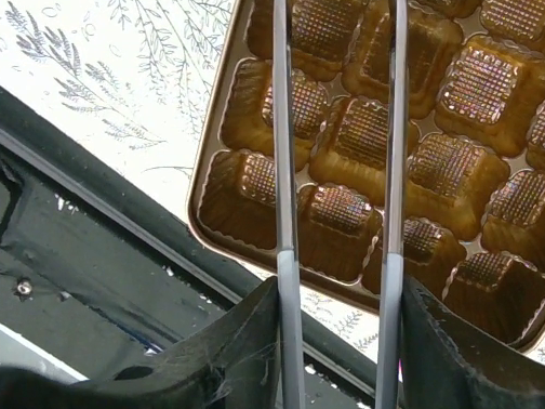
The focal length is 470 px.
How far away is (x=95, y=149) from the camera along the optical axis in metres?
0.300

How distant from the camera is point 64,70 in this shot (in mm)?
288

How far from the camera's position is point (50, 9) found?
0.278 m

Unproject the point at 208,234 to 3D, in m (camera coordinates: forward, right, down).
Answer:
(0.235, -0.030, 0.015)

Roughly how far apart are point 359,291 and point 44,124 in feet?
0.705

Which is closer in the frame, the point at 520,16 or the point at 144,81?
the point at 520,16

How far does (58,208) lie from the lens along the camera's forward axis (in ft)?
1.053

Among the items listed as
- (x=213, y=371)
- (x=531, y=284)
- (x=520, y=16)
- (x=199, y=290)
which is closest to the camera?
(x=213, y=371)

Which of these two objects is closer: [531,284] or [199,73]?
[531,284]

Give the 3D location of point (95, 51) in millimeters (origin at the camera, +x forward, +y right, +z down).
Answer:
(279, -96, -84)

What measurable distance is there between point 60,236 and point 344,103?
208 mm

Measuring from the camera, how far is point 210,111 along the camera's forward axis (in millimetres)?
212

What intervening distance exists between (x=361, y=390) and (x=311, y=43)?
226mm

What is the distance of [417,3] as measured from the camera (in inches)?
8.34

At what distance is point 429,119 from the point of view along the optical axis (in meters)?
0.224

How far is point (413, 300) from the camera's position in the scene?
112mm

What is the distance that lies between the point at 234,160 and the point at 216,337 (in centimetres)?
14.7

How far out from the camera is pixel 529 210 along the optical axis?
219 mm

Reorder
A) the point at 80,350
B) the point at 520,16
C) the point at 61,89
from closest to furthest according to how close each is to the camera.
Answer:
the point at 520,16 → the point at 61,89 → the point at 80,350

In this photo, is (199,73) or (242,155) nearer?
(242,155)

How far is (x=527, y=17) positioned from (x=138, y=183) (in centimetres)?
22.8

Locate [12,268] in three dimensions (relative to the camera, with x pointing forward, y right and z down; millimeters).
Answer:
(343, -174, 44)

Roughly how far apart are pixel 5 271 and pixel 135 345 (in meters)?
0.101
